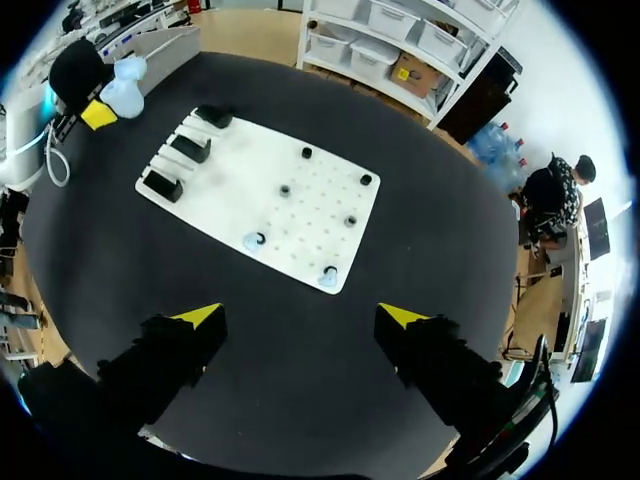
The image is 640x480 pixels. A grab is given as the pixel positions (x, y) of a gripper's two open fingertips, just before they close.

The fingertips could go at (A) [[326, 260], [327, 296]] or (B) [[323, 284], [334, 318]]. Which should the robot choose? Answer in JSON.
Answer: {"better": "A", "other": "finger_hits_object"}

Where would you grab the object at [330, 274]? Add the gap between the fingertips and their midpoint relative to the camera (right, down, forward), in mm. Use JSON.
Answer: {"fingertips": [[319, 261], [327, 297]], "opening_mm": 38, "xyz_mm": [16, 46, 209]}

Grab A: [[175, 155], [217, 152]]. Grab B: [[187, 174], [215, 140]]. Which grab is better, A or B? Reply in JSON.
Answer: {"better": "B", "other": "slips"}

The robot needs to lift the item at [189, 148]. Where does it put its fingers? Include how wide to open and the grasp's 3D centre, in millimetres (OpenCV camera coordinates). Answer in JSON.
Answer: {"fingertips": [[184, 166], [203, 141]], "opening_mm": 42, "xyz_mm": [-144, -102, 226]}

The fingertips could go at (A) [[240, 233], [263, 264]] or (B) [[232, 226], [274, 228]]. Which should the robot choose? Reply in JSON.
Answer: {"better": "A", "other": "slips"}

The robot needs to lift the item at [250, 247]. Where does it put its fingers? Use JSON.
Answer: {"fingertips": [[236, 242], [270, 248]]}

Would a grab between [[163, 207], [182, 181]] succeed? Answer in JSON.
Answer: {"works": true}

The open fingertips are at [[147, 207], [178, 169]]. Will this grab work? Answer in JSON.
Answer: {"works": true}

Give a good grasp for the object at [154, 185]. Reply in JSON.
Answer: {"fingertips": [[158, 205], [177, 176]]}

